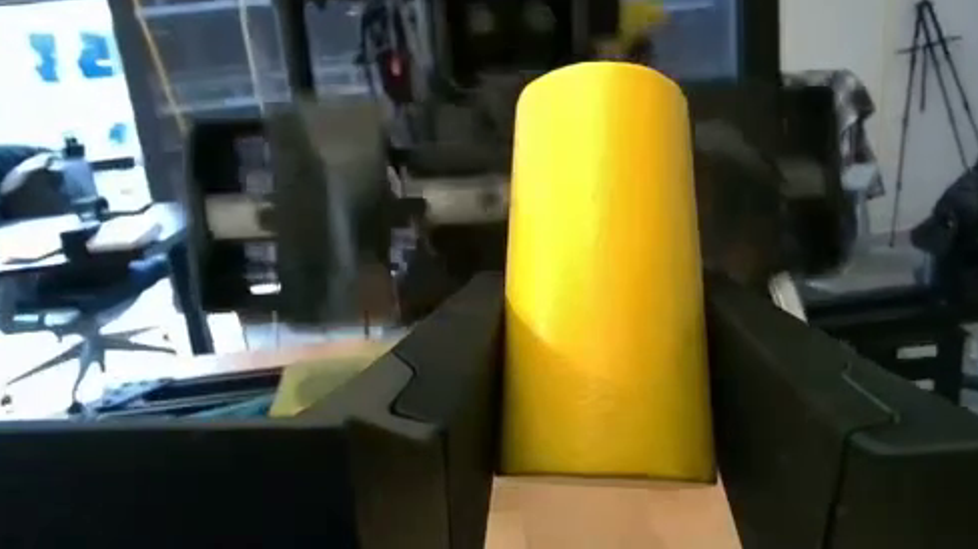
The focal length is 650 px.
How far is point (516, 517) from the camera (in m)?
0.500
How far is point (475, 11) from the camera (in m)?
0.195
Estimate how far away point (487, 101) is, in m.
0.188
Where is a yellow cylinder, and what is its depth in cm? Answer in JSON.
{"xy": [606, 407], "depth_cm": 8.2}
